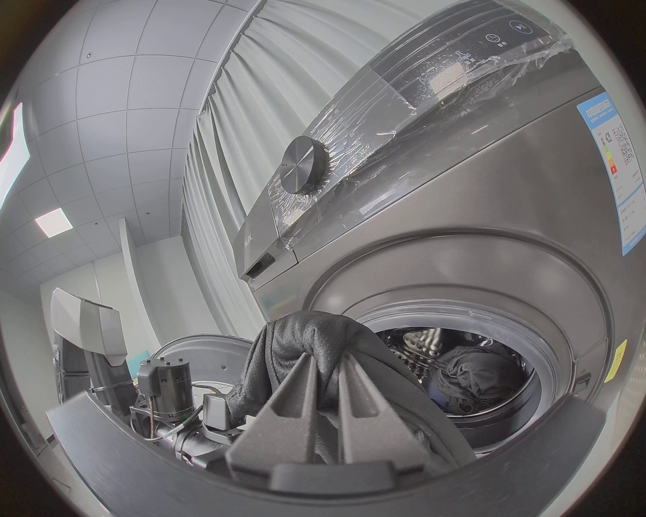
Question: What depth does the camera see the spot at pixel <173, 299> at? No need to be exact.
Answer: 3.0 meters

Question: So how far is the cloth at <317, 337> from the spot at pixel <213, 210>? No need to be exact.
Answer: 1.7 meters

Question: I'd like to know which is nearer the camera: the cloth at <317, 337> or the spot at pixel <180, 172>.
Answer: The cloth at <317, 337>

Question: Which would the camera see as farther away: the spot at pixel <193, 160> or the spot at pixel <257, 266>?
Answer: The spot at pixel <193, 160>

Question: How far is the spot at pixel <257, 266> away from the spot at pixel <480, 293>? No need to be exact.
Answer: 0.3 meters

Question: From this vantage point, how far off is the spot at pixel <213, 210>? No need to be exact.
Answer: 1.4 meters

